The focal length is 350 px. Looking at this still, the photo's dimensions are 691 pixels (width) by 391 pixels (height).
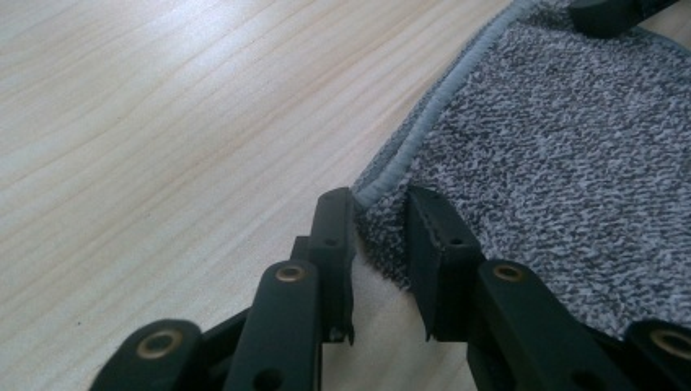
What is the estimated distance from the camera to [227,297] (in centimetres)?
10.6

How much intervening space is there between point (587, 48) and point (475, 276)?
0.12 m

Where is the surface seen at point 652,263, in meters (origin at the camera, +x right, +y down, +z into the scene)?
(0.082, 0.018, 0.093)

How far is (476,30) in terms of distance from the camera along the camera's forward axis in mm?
155

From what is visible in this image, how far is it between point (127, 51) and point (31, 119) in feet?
0.14

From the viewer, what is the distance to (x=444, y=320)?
0.07 metres

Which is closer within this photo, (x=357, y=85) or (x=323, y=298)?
(x=323, y=298)

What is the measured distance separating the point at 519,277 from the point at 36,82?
180 mm

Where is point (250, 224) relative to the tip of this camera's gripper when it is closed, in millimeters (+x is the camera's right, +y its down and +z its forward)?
(-42, 3, 4)

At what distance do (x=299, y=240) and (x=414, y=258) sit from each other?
2.9 centimetres

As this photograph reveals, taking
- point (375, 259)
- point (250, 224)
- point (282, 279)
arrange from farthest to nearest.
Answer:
point (250, 224) > point (375, 259) > point (282, 279)

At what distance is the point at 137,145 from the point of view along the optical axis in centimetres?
12.7

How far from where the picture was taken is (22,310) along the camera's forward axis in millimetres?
103

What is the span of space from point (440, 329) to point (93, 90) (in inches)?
5.93

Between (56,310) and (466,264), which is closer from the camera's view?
(466,264)

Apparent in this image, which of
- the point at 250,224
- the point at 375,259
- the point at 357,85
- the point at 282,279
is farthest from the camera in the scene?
the point at 357,85

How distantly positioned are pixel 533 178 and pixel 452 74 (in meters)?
0.05

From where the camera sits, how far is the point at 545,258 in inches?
3.67

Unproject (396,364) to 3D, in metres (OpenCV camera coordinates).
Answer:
(0.015, 0.048, 0.100)

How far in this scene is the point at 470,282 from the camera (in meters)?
0.07

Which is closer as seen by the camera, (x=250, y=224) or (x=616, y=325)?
(x=616, y=325)

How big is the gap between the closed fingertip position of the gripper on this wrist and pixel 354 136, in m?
0.04

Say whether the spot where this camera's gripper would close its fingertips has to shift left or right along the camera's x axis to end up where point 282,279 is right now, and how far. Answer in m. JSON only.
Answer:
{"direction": "left", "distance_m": 0.023}

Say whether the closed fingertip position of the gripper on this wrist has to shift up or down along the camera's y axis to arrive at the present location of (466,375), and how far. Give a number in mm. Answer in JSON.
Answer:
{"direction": "down", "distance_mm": 44}

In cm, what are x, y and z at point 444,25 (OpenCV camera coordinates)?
(4.4, -7.5, 15.6)

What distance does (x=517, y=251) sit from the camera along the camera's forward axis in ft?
0.31

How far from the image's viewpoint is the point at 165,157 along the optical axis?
0.12m
